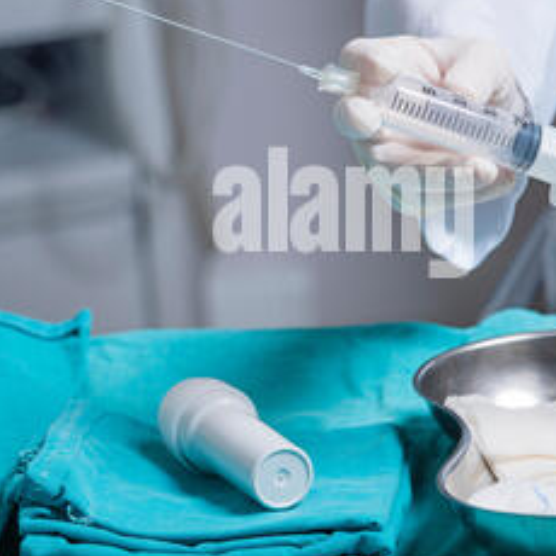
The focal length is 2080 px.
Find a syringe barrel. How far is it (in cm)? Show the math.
Position in the image: (458, 122)
Edges: (373, 93), (537, 151)
Apparent size = √((537 - 373)² + (151 - 93)²) = 174 px
Physical size ≈ 7.9 cm
Depth = focal length · physical size / apparent size = 2080 · 7.9 / 174 = 94.4 cm
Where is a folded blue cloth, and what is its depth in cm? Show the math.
Position in the image: (201, 513)
Edges: (18, 499), (400, 508)
Apparent size = √((400 - 18)² + (508 - 499)²) = 382 px
Physical size ≈ 16.0 cm
Depth = focal length · physical size / apparent size = 2080 · 16.0 / 382 = 87.1 cm
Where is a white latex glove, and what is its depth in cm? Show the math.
Position in the image: (441, 71)
Edges: (351, 42), (511, 187)
Apparent size = √((511 - 351)² + (187 - 42)²) = 216 px
Physical size ≈ 10.3 cm
Depth = focal length · physical size / apparent size = 2080 · 10.3 / 216 = 99.2 cm
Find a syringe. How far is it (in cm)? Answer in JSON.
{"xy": [506, 136], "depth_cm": 93.5}
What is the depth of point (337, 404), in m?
1.005
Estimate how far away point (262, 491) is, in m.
0.877
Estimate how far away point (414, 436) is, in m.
0.964
